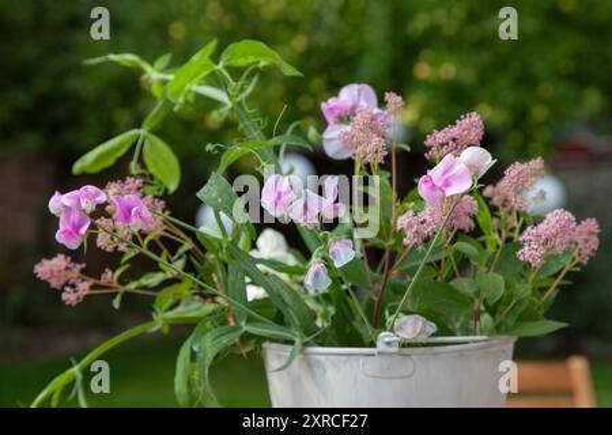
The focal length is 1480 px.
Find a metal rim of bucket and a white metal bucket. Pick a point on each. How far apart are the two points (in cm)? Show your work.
Metal rim of bucket: at (401, 351), depth ≈ 138.3 cm
White metal bucket: at (389, 375), depth ≈ 138.9 cm
Offset in the image plane ≈ 2.6 cm
Depth offset = 138.9 − 138.3 = 0.6 cm
Distance = √(offset in the image plane² + depth offset²) = √(2.6² + 0.6²) = 2.7 cm
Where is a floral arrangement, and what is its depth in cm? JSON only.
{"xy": [336, 220], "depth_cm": 156.6}
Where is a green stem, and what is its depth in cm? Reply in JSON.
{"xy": [193, 279], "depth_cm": 141.2}
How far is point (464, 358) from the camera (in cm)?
141.1
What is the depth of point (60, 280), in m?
1.440
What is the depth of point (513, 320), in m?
1.472
